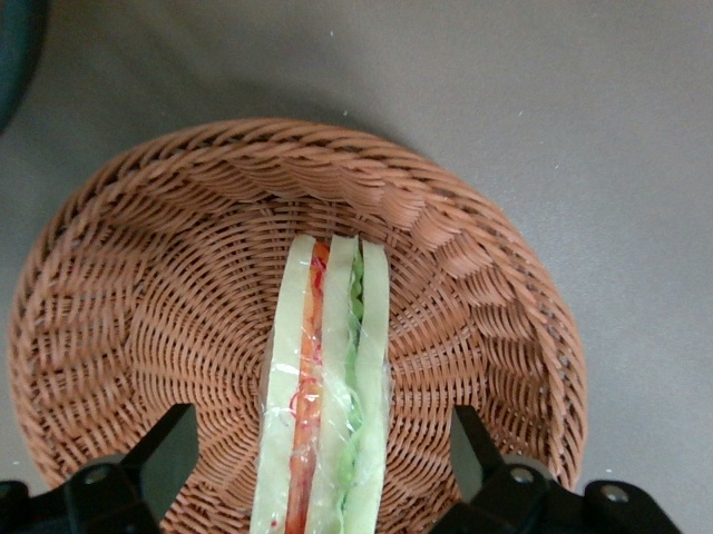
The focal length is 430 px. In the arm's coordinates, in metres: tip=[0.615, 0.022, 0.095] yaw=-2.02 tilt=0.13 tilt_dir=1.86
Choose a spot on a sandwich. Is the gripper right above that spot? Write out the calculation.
Sandwich: at (329, 395)
Going straight down, the gripper lands at: (330, 400)
Error right in the image ≈ -0.001 m
Error up in the image ≈ 0.000 m
Image right, in the arm's axes = (cos(yaw), sin(yaw)) = (cos(-2.02), sin(-2.02)) = (-0.434, -0.901)
Image up, in the arm's axes = (-sin(yaw), cos(yaw)) = (0.901, -0.434)
Move = error right × image right + error up × image up = -0.001 × (-0.434, -0.901) + 0.000 × (0.901, -0.434) = (0.000, 0.001) m
New position = tip + move = (0.615, 0.022) + (0.000, 0.001) = (0.615, 0.023) m
Distance to move = √(0.000² + 0.001²) = 0.001 m
Lined up (within 0.02 m)? 0.001 < 0.02, so yes
